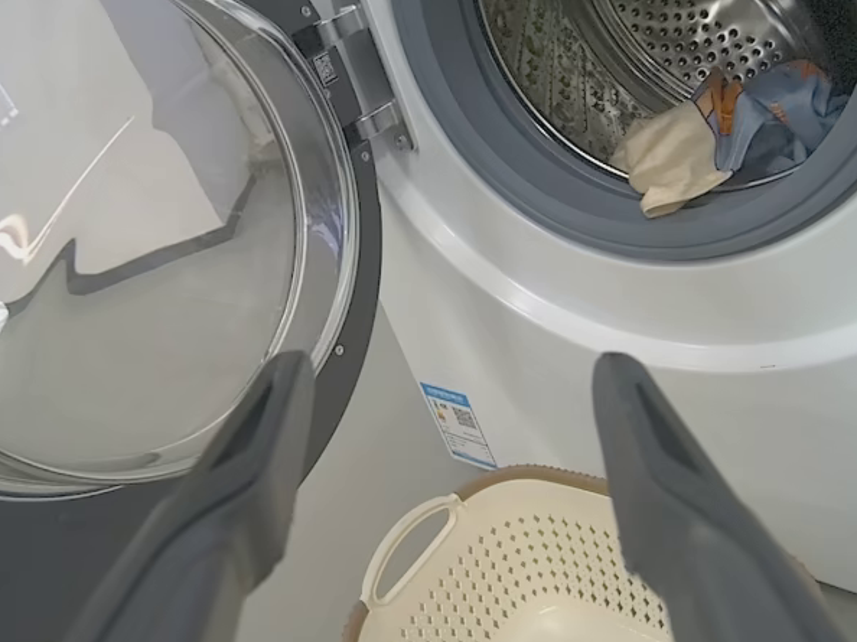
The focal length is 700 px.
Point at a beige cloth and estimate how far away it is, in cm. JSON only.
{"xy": [665, 153], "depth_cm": 49.5}
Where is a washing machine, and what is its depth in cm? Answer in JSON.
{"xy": [10, 117], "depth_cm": 34.9}
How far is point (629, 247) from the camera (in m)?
0.465
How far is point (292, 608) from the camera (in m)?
0.662
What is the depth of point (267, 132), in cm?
44.6
